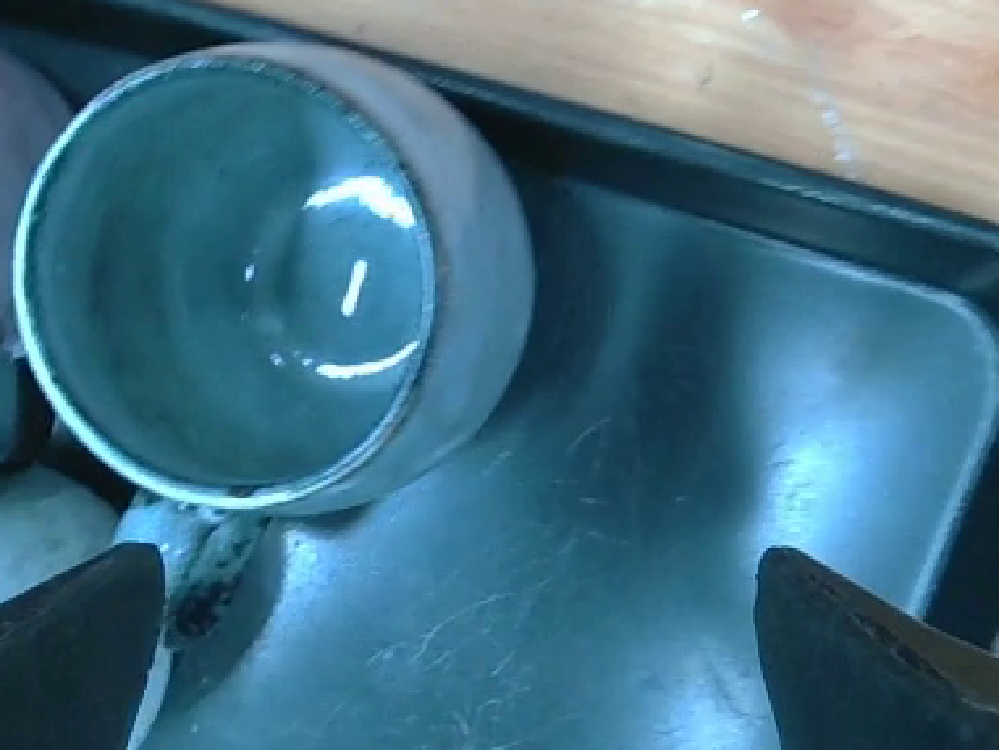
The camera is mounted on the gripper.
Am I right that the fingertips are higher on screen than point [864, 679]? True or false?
true
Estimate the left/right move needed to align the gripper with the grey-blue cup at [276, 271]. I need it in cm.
5.1 centimeters left
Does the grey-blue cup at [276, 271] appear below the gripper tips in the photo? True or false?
false
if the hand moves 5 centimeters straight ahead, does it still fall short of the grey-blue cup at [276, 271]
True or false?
true
